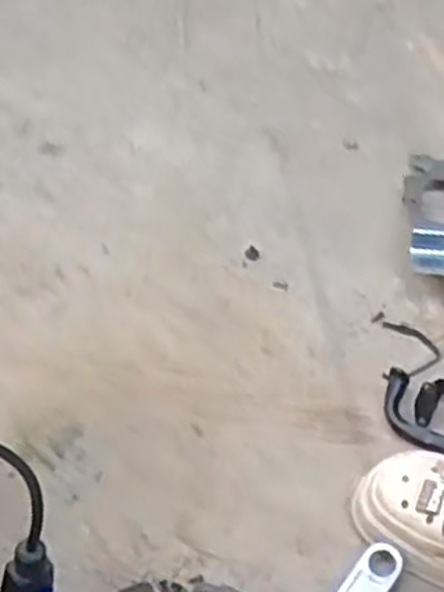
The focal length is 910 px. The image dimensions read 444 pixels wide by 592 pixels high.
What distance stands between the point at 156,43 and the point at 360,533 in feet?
2.395

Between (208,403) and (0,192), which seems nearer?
(208,403)

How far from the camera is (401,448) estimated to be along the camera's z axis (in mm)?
893

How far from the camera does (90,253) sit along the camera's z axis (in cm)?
105.6

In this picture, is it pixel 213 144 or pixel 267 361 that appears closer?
pixel 267 361

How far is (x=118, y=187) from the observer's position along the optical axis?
1.132 metres

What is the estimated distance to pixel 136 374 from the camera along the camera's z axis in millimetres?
961

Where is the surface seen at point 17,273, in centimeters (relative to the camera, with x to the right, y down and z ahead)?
(-22.7, -2.4, 104.4)

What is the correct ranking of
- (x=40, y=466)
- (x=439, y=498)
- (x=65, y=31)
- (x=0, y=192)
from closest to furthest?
(x=439, y=498) < (x=40, y=466) < (x=0, y=192) < (x=65, y=31)

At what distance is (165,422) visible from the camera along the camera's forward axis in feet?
3.021

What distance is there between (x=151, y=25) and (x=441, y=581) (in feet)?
2.771

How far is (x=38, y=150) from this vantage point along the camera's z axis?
1169 mm

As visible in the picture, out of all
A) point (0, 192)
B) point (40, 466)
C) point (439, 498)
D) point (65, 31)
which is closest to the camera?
point (439, 498)

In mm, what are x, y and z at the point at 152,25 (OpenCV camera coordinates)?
(-92, -368, 1282)

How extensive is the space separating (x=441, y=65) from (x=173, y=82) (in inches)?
15.10

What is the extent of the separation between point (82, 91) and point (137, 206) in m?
0.204

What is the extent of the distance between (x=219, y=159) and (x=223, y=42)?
0.242 metres

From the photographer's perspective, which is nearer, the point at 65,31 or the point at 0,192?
the point at 0,192

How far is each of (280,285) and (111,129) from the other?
1.049ft

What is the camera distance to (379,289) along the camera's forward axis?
3.386 feet

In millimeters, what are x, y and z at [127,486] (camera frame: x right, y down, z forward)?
(-89, 182, 875)

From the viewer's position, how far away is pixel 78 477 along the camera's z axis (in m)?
0.885

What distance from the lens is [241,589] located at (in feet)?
2.675
